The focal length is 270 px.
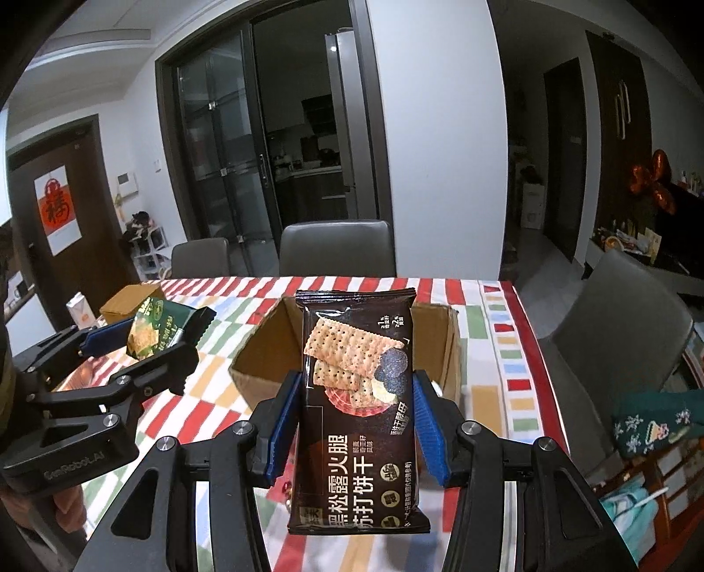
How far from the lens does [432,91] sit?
36.15 inches

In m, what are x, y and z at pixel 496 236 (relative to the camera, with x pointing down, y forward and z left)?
(-0.345, 1.247, -0.731)

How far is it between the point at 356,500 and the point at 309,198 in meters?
3.644

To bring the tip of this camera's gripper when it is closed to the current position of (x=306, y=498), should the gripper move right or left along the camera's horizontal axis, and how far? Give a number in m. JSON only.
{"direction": "left", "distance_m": 0.020}

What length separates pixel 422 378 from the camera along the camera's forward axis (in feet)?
0.355

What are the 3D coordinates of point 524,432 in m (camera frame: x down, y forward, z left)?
(0.177, 0.289, -0.232)

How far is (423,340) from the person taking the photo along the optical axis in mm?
343

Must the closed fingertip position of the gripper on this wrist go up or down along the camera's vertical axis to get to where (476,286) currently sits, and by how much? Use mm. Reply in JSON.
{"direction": "up", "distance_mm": 77}

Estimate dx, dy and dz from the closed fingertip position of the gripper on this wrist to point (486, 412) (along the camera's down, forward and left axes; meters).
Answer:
(0.118, 0.203, -0.185)

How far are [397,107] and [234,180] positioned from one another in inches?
44.54

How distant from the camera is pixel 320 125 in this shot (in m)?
3.015

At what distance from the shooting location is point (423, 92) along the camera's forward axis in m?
0.934

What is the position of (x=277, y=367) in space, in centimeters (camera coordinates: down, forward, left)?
(8.8, 35.6, 10.7)

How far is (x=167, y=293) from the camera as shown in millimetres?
801

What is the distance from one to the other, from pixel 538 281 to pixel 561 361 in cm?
156.3

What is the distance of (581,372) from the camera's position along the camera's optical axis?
1.806 feet

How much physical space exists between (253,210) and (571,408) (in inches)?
75.62

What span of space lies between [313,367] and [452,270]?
4.706ft

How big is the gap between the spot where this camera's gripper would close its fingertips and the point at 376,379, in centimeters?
2.1

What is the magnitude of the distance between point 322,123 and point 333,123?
140mm

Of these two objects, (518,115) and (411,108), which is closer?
(411,108)

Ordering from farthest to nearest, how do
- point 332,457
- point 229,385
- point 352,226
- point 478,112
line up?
point 478,112, point 352,226, point 229,385, point 332,457

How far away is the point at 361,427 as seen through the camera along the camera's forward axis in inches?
3.96

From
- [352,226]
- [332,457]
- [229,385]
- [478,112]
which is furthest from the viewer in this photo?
[478,112]

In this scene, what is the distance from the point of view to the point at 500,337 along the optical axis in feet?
1.485

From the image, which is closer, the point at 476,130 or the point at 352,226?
the point at 352,226

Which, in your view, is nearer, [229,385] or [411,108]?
[229,385]
